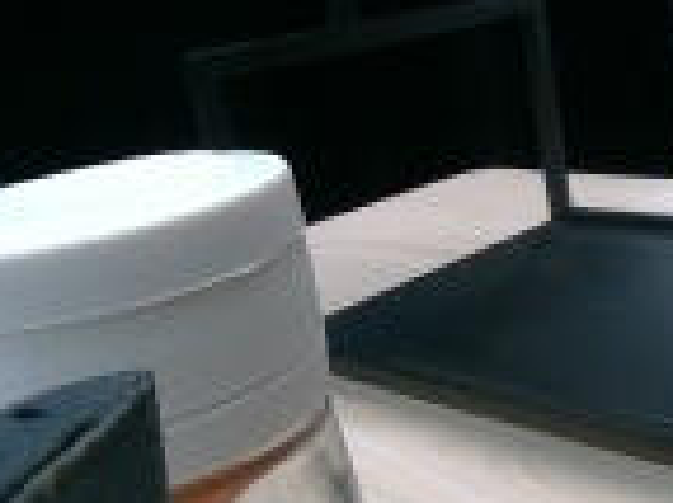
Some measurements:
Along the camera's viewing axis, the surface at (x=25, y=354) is thirteen centimetres out.
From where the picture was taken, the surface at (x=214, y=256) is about thirteen centimetres away.
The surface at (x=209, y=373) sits thirteen centimetres from the camera.
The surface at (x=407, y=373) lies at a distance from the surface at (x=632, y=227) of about nineteen centimetres.
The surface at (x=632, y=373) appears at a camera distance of thirty-four centimetres.
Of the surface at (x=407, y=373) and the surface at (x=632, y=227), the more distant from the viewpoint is the surface at (x=632, y=227).
